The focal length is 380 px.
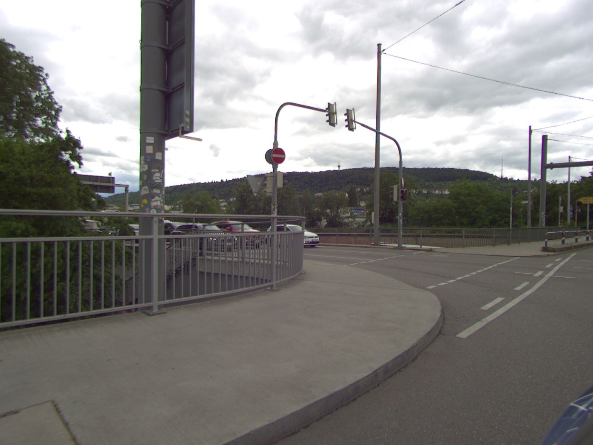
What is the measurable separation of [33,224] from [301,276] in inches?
426

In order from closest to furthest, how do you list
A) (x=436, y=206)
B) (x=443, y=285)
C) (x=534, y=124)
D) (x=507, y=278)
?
(x=443, y=285) → (x=507, y=278) → (x=534, y=124) → (x=436, y=206)

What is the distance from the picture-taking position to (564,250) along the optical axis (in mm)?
19722

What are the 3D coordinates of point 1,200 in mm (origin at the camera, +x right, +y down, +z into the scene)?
(-9824, -708, 12182)

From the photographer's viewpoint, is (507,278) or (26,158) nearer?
(507,278)

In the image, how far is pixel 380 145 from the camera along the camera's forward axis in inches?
901

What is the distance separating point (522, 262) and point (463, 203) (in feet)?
168

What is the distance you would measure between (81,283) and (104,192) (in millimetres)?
37941

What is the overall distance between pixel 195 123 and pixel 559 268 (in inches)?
512

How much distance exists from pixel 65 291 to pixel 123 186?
38.5 metres

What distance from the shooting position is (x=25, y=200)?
11800mm

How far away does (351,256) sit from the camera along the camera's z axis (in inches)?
661

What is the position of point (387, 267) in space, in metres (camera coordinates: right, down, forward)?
(2.96, 1.43, 12.70)

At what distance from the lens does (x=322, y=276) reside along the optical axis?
875 centimetres

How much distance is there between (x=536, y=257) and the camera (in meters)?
16.7

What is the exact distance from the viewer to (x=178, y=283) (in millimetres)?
16245

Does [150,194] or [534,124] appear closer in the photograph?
[150,194]

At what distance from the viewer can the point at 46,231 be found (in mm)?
11741

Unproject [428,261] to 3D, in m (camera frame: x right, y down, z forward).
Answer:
(4.90, 1.41, 14.53)

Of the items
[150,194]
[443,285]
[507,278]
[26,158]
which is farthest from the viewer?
[26,158]

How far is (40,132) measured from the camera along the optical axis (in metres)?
37.2

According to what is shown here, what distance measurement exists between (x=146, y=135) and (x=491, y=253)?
17.5 meters
